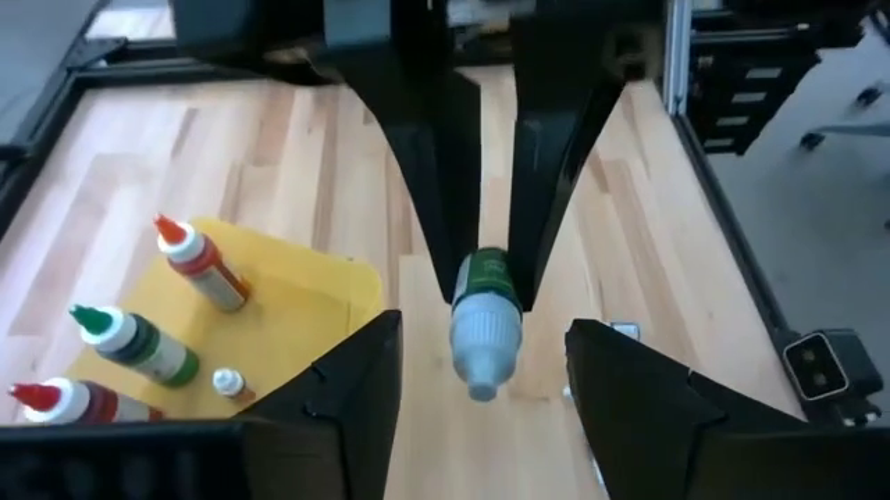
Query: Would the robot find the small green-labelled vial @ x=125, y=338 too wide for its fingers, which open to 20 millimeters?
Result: Yes
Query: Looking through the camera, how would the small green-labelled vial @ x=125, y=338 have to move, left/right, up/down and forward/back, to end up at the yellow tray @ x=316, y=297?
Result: Right by 97 millimeters / up by 17 millimeters / forward by 110 millimeters
